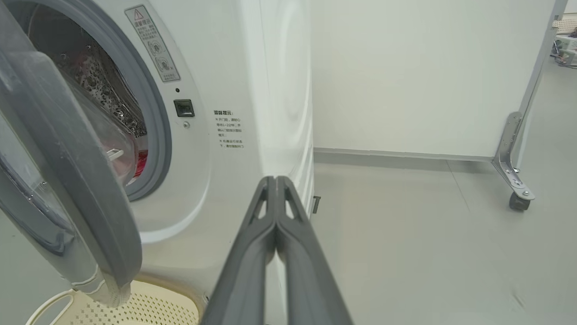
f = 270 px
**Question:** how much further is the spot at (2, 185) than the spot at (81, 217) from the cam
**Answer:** 7.9 inches

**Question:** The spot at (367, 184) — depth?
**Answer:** 35.3 inches

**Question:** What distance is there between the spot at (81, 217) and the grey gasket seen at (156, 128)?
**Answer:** 6.8 inches

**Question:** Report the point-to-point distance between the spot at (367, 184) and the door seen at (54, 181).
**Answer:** 33.3 inches

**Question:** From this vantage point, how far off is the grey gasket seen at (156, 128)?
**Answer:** 12.8 inches

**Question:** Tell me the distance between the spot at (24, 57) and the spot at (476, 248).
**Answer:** 32.7 inches

